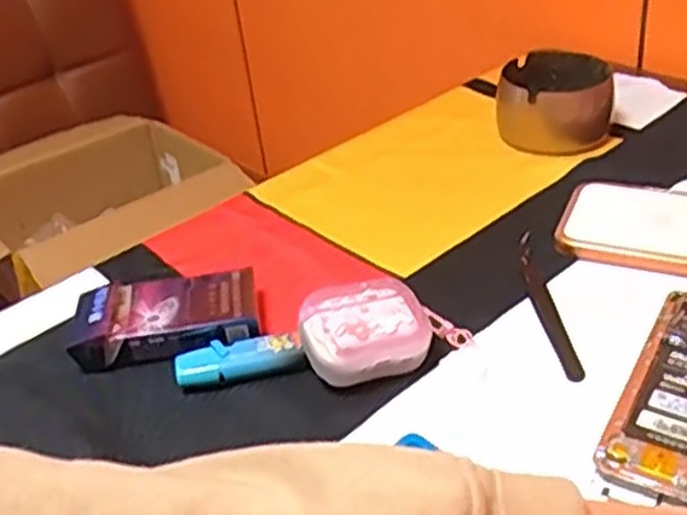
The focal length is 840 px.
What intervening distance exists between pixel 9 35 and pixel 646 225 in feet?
3.518

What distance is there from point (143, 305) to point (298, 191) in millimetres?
172

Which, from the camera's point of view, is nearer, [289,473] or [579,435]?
[289,473]

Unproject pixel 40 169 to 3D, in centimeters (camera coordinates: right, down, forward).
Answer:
(-40.2, -11.7, 114.1)

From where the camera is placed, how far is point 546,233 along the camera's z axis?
52.6 cm

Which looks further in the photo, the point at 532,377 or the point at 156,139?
the point at 156,139

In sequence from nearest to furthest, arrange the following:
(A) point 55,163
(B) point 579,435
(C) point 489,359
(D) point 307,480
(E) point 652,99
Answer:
1. (D) point 307,480
2. (B) point 579,435
3. (C) point 489,359
4. (E) point 652,99
5. (A) point 55,163

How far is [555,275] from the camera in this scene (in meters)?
0.498

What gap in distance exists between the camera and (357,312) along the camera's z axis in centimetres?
43.9

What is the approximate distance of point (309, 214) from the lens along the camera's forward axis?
0.593 metres

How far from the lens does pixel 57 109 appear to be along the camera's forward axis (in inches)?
52.35

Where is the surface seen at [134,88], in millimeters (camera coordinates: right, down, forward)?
(-348, -282, 1426)

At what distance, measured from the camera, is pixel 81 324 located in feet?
1.600

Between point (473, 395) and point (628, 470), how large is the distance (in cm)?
8.7

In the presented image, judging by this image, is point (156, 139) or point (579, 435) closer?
point (579, 435)

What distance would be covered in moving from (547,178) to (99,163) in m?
0.742

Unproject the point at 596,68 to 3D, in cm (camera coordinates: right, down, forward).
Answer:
(20.2, -15.1, 66.4)

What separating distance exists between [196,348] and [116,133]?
81.7 cm

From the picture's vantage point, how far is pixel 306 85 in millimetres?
1550

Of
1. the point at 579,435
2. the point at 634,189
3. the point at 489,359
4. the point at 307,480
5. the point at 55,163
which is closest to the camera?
the point at 307,480

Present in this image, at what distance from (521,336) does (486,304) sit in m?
0.033

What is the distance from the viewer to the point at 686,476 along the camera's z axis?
0.352 metres

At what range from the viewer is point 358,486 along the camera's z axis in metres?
0.255
